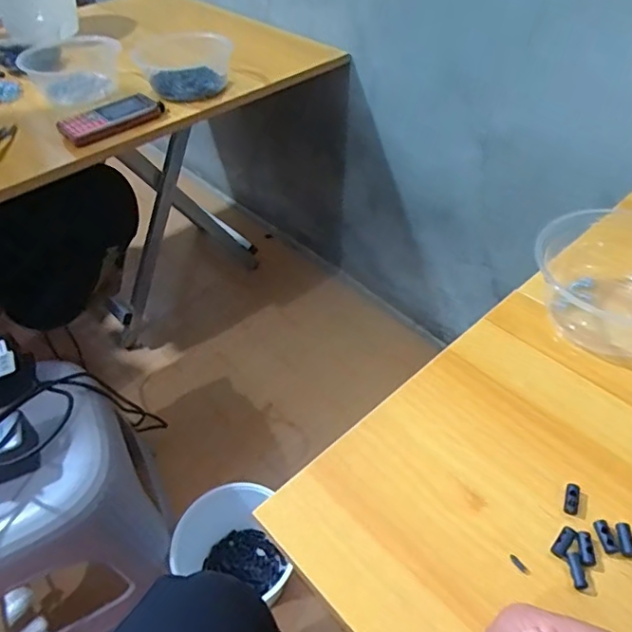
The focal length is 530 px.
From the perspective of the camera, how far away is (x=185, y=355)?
41.55 inches

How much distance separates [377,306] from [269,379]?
0.938 ft

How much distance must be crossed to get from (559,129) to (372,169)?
0.368m

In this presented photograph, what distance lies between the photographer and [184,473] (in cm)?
91.9

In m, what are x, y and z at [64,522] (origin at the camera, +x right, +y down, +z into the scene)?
(-0.257, 0.210, 0.542)

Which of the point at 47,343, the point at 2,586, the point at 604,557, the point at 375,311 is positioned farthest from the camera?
the point at 375,311

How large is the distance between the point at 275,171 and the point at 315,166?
0.146 m

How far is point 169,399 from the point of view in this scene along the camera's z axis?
3.341 ft

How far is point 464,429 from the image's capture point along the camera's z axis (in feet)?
1.206

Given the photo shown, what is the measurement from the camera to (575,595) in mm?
292

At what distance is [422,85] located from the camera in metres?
0.748

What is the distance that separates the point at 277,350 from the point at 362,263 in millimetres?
257

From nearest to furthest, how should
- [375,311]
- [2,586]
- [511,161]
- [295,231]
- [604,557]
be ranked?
[604,557], [2,586], [511,161], [375,311], [295,231]

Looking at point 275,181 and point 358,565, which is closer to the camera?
point 358,565

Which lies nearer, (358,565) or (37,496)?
(358,565)

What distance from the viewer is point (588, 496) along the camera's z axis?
1.086 feet

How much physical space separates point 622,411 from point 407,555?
18.4 centimetres

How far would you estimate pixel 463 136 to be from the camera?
0.735 m

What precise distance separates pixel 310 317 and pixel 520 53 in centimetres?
67.0

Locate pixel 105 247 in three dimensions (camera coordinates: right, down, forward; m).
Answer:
(-0.326, -0.107, 0.825)

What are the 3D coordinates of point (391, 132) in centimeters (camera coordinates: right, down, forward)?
(12.0, -29.2, 84.7)

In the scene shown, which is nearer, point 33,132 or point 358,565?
point 358,565

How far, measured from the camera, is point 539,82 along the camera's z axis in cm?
62.1
